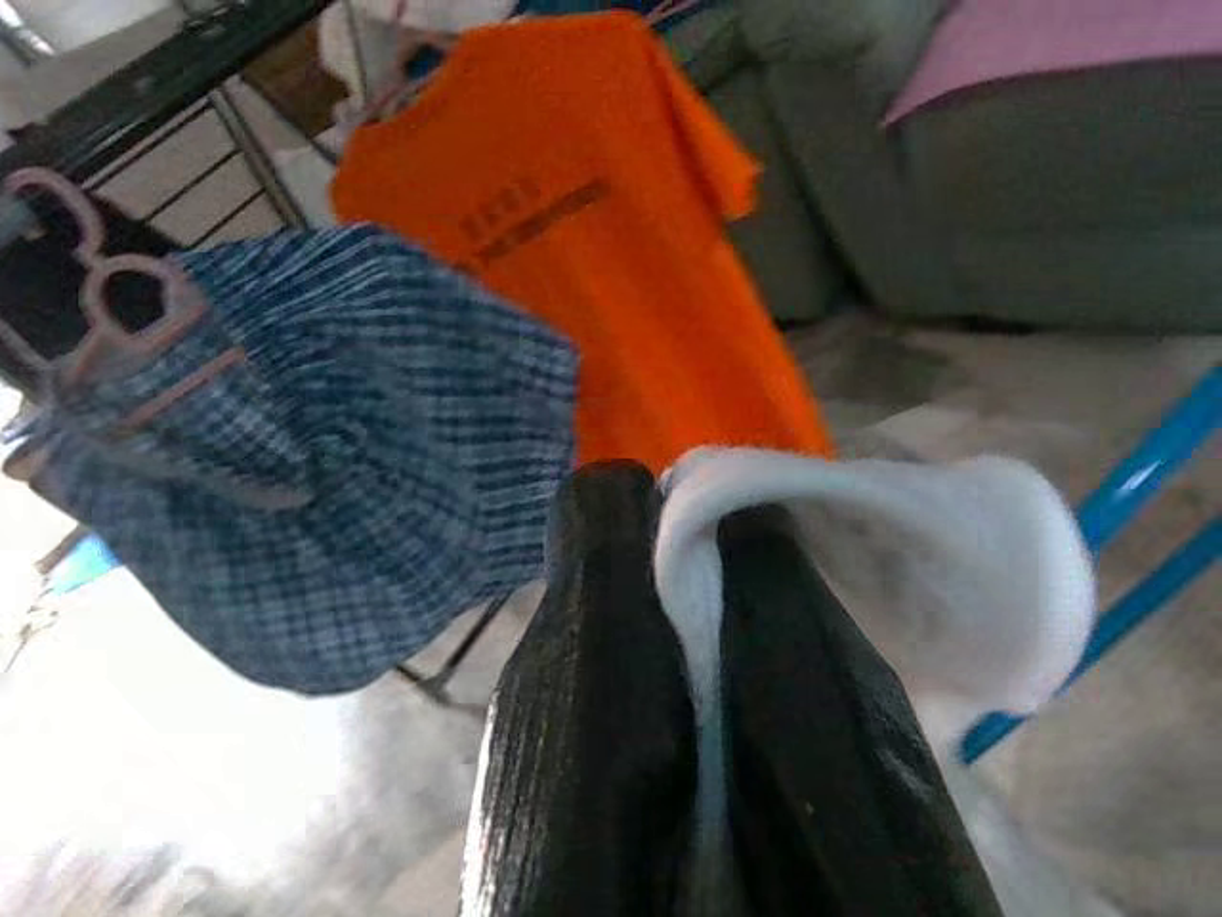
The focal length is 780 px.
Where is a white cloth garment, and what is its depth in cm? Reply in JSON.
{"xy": [957, 564], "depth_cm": 7.8}
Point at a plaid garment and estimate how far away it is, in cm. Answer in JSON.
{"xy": [350, 488], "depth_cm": 68.9}
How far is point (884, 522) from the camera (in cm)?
7.7
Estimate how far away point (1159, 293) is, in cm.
89.3
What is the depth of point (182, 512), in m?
0.692
